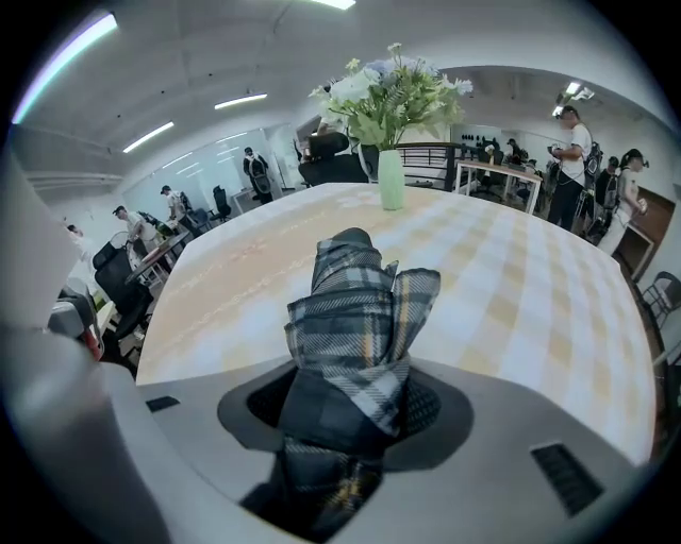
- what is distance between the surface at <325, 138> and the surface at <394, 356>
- 122.3cm
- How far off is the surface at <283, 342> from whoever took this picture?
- 15.3cm
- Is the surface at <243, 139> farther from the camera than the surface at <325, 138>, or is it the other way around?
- the surface at <243, 139>
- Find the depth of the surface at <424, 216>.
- 32.6cm
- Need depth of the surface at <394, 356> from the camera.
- 7.5cm
